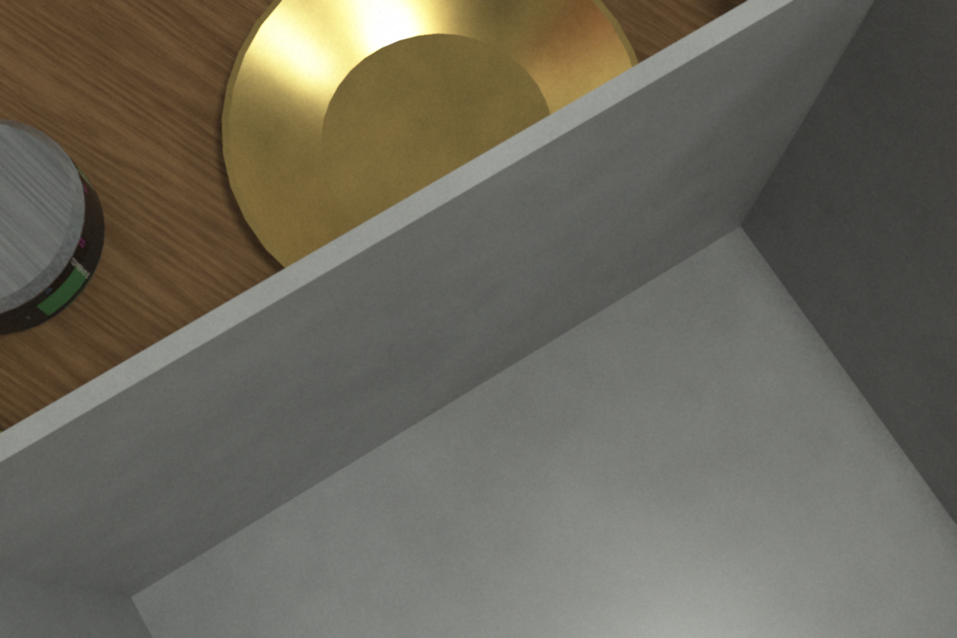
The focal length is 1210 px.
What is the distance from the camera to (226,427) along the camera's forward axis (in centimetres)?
34.1

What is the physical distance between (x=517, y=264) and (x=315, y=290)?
0.10 metres

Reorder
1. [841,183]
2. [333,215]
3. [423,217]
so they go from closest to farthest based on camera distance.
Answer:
1. [423,217]
2. [841,183]
3. [333,215]

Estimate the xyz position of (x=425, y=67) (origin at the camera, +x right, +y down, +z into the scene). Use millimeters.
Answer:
(-23, -110, 528)

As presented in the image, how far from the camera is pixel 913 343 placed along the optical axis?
16.69 inches

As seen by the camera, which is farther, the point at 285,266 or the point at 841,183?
the point at 285,266

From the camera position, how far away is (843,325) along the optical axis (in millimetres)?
469

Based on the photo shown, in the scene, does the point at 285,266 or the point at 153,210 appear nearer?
the point at 285,266

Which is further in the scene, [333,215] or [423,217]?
[333,215]

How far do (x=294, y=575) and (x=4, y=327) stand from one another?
0.507ft

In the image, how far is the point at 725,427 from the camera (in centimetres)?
48.6

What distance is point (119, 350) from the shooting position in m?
0.50

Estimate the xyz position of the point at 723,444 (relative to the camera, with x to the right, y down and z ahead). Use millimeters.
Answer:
(98, 50, 484)

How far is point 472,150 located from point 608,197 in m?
0.17

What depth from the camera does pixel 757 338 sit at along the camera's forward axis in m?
0.50

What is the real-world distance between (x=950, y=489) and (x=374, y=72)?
0.29m

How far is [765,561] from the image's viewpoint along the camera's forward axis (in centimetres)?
47.2

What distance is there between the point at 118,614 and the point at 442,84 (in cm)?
25.4

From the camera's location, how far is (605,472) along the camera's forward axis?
48.2cm

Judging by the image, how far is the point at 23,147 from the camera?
0.49m

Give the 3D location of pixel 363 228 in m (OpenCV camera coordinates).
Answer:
(-0.027, -0.021, 0.280)

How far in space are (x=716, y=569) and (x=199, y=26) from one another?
322mm

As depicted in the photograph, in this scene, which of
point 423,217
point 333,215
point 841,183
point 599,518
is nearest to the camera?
point 423,217
